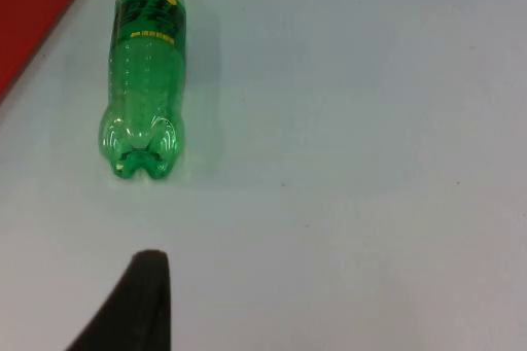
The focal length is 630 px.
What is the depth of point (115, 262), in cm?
42.7
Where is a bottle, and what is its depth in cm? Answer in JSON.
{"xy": [141, 130], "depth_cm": 44.1}
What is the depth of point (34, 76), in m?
0.542
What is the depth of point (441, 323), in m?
0.392
